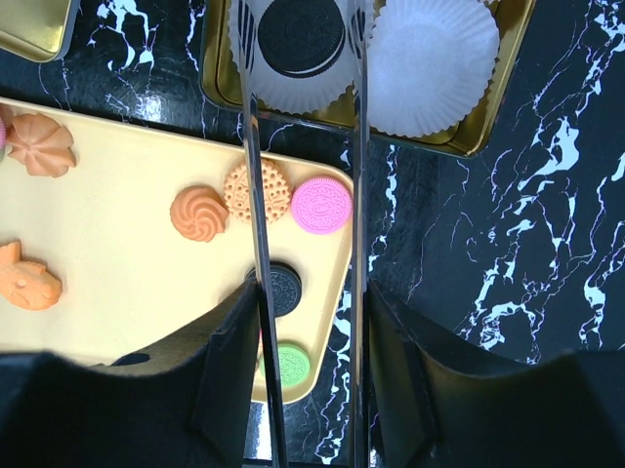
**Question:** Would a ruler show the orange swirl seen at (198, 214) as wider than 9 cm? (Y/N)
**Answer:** N.

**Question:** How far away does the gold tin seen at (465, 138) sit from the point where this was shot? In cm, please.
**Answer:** Approximately 24.6 cm.

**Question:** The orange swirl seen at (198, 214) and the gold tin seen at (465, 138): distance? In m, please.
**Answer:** Approximately 0.187 m.

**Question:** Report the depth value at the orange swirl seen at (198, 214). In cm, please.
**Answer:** Approximately 27.0 cm.

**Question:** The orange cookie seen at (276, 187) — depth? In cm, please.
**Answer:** Approximately 26.7 cm.

